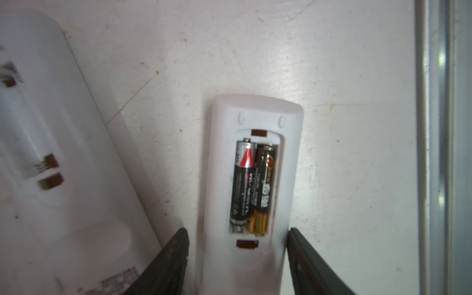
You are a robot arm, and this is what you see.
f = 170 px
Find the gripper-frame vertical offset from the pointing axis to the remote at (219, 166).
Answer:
Up: 4.1 centimetres.
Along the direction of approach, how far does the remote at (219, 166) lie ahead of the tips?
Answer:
0.9 centimetres.
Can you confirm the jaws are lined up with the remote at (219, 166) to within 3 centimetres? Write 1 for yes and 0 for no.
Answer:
0
